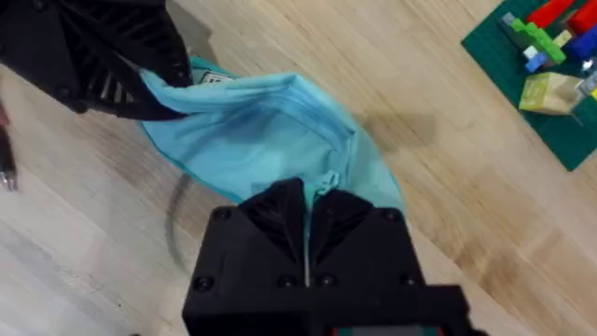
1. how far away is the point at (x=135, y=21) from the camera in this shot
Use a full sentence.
From the viewpoint of this photo, the point at (x=135, y=21) is 19.1 cm away.
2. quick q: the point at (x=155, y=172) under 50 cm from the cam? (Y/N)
Y
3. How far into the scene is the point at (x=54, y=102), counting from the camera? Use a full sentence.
The estimated depth of the point at (x=54, y=102) from the camera is 28.0 cm.
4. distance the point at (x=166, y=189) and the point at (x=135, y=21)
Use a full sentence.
From the point at (x=166, y=189) to the point at (x=135, y=21) it is 14.6 cm.
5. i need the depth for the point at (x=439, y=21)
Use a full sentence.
From the lens, the point at (x=439, y=21) is about 29.8 cm away.
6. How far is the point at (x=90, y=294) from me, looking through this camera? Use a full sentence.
The distance between the lens and the point at (x=90, y=294) is 29.6 cm.
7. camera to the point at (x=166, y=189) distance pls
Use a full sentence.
Along the camera's viewing axis, the point at (x=166, y=189) is 29.3 cm out.
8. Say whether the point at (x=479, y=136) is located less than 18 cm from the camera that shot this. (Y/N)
N
